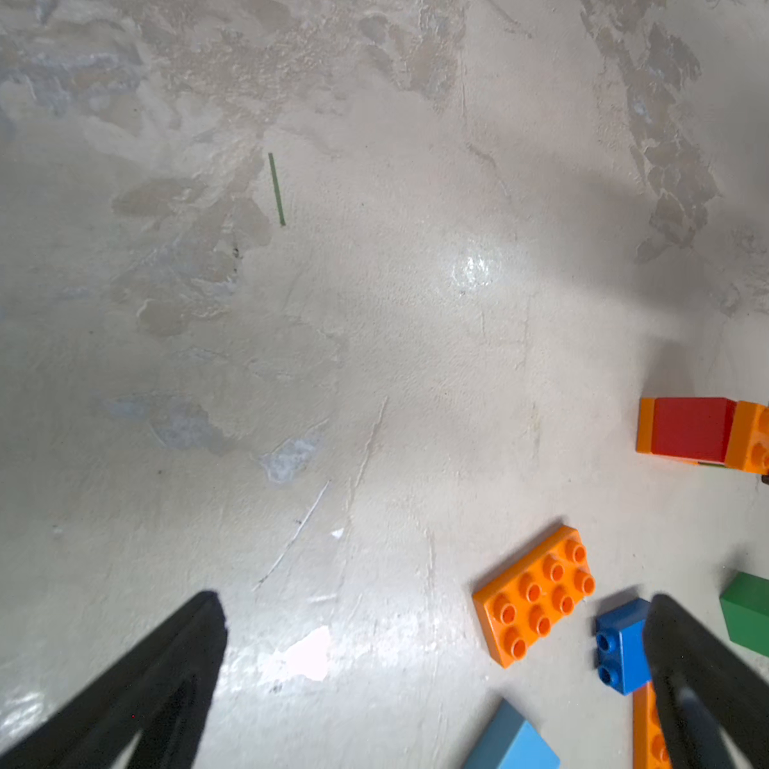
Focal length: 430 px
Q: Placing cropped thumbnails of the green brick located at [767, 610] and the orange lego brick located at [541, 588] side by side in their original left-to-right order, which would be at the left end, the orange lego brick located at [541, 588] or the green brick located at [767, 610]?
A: The orange lego brick
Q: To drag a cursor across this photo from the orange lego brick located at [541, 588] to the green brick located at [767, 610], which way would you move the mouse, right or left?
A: Right
